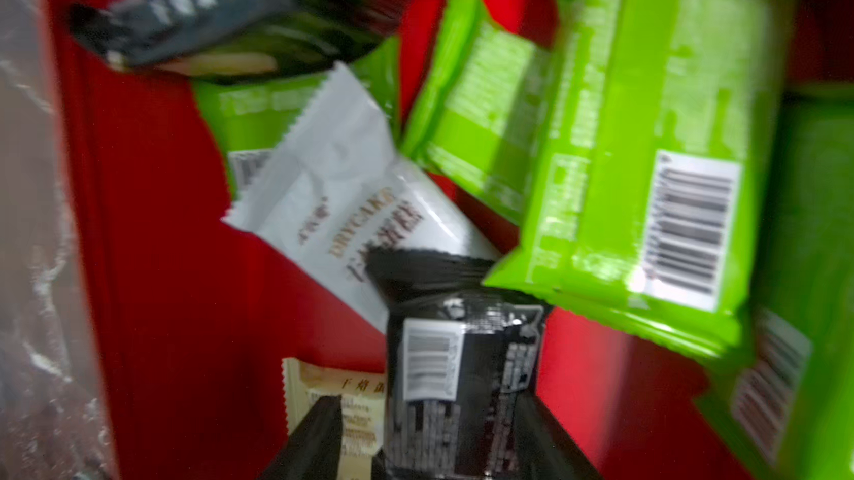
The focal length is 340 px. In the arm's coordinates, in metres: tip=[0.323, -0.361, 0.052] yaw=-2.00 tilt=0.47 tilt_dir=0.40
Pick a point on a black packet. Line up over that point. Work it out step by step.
Black packet: pixel (465, 333)
Going straight down, the gripper lands at: (425, 409)
Gap right in the picture ≈ 0.011 m
Gap up in the picture ≈ 0.024 m
Picture right, in the arm's axes = (cos(yaw), sin(yaw)) = (cos(-2.00), sin(-2.00)) = (-0.416, -0.909)
Picture up, in the arm's axes = (-sin(yaw), cos(yaw)) = (0.909, -0.416)
Move = gap right × picture right + gap up × picture up = 0.011 × (-0.416, -0.909) + 0.024 × (0.909, -0.416) = (0.017, -0.020) m
Target = tip + move = (0.323, -0.361) + (0.017, -0.020) = (0.340, -0.381) m
Length of the move = √(0.017² + (-0.020)²) = 0.026 m
Lined up to begin with (within 0.02 m)? 0.026 ≥ 0.02, so no
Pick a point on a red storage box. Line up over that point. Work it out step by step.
Red storage box: pixel (205, 307)
Going straight down, the gripper lands at: (425, 409)
Gap right in the picture ≈ -0.098 m
Gap up in the picture ≈ 0.009 m
Picture right, in the arm's axes = (cos(yaw), sin(yaw)) = (cos(-2.00), sin(-2.00)) = (-0.416, -0.909)
Picture up, in the arm's axes = (-sin(yaw), cos(yaw)) = (0.909, -0.416)
Move = gap right × picture right + gap up × picture up = -0.098 × (-0.416, -0.909) + 0.009 × (0.909, -0.416) = (0.049, 0.085) m
Target = tip + move = (0.323, -0.361) + (0.049, 0.085) = (0.372, -0.276) m
Length of the move = √(0.049² + 0.085²) = 0.098 m
Lined up to begin with (within 0.02 m)? 0.098 ≥ 0.02, so no
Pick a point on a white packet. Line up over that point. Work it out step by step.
White packet: pixel (337, 195)
Going straight down, the gripper lands at: (425, 409)
Gap right in the picture ≈ -0.025 m
Gap up in the picture ≈ 0.055 m
Picture right, in the arm's axes = (cos(yaw), sin(yaw)) = (cos(-2.00), sin(-2.00)) = (-0.416, -0.909)
Picture up, in the arm's axes = (-sin(yaw), cos(yaw)) = (0.909, -0.416)
Move = gap right × picture right + gap up × picture up = -0.025 × (-0.416, -0.909) + 0.055 × (0.909, -0.416) = (0.060, 0.000) m
Target = tip + move = (0.323, -0.361) + (0.060, 0.000) = (0.383, -0.361) m
Length of the move = √(0.060² + 0.000²) = 0.060 m
Lined up to begin with (within 0.02 m)? 0.060 ≥ 0.02, so no
